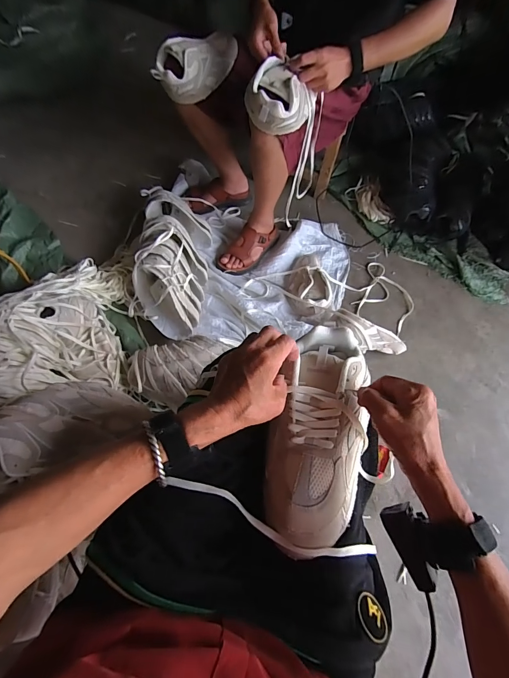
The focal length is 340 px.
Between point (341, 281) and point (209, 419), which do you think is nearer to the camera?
point (209, 419)

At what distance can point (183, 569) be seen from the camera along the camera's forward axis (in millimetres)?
349

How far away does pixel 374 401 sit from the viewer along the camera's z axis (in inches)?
14.04

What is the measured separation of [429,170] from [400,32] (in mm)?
629

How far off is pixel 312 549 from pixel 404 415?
178 millimetres

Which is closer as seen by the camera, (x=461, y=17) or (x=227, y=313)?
(x=227, y=313)

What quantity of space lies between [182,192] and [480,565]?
4.789ft

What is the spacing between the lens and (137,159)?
5.473ft

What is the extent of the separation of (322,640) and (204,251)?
117.1cm

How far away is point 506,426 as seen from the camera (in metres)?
1.070

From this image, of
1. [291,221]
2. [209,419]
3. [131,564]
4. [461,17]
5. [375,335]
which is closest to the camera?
[209,419]

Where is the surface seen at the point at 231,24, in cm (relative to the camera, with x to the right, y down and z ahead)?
(-13.0, -180.6, 193.3)

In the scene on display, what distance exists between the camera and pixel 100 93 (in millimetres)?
1816

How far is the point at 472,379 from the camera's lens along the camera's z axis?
1.133 meters

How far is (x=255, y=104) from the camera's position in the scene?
31.00 inches

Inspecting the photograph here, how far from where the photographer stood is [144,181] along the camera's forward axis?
1.600m

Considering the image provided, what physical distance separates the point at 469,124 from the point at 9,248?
7.597 feet

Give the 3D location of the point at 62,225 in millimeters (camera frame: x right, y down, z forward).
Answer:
(-814, -480, 1431)

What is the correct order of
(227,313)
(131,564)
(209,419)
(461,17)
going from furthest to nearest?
(461,17) → (227,313) → (131,564) → (209,419)

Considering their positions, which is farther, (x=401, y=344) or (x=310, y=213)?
(x=310, y=213)

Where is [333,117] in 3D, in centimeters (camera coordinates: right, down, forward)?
(23.4, -65.3, 99.5)

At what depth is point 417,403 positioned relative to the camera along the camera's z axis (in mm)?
345

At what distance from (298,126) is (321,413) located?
74.2 centimetres
